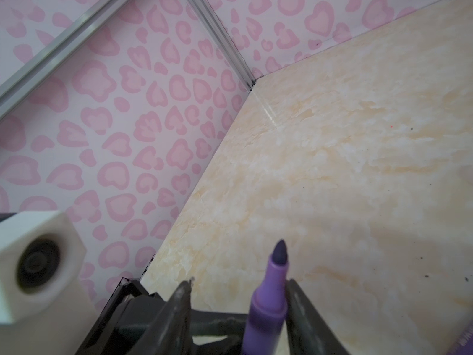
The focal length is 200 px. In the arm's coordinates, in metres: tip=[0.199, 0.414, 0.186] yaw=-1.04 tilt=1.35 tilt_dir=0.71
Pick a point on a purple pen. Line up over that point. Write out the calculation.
Purple pen: pixel (267, 308)
Going straight down, the gripper lands at: (349, 346)
Offset right in the image ≈ 0.017 m (as if seen from straight overhead; perspective puts the point's pixel left of the landing spot)
Offset up in the image ≈ -0.009 m (as if seen from straight overhead; perspective puts the point's pixel above the landing spot)
Image right, in the arm's axes = (cos(yaw), sin(yaw)) = (cos(-1.04), sin(-1.04)) = (0.506, -0.862)
Image up, in the arm's axes = (-sin(yaw), cos(yaw)) = (0.862, 0.506)
Move = offset right × image right + offset up × image up = 0.017 × (0.506, -0.862) + (-0.009) × (0.862, 0.506) = (0.001, -0.019) m
Goal = tip + move = (0.199, 0.414) + (0.001, -0.019) = (0.200, 0.395) m
Length of the move = √(0.001² + (-0.019)²) = 0.019 m
Lined up before the move (within 0.02 m)? 0.019 < 0.02, so yes
